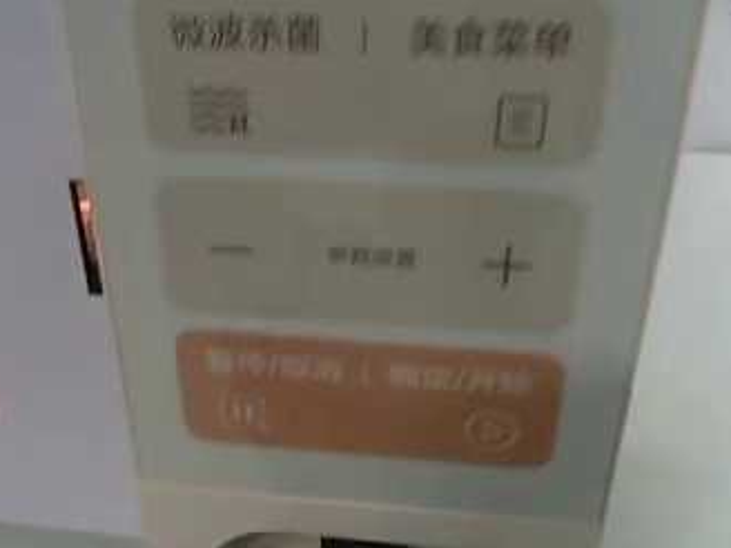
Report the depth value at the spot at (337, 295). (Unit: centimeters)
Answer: Maybe 12.7 cm.
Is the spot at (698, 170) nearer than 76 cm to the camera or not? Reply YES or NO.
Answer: YES
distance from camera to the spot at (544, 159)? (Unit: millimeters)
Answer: Roughly 112 mm.
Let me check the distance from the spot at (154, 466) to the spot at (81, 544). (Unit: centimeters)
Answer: It comes to 8.8 cm.
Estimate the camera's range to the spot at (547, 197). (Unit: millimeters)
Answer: The depth is 115 mm.
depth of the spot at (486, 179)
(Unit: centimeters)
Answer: Depth: 11.5 cm.
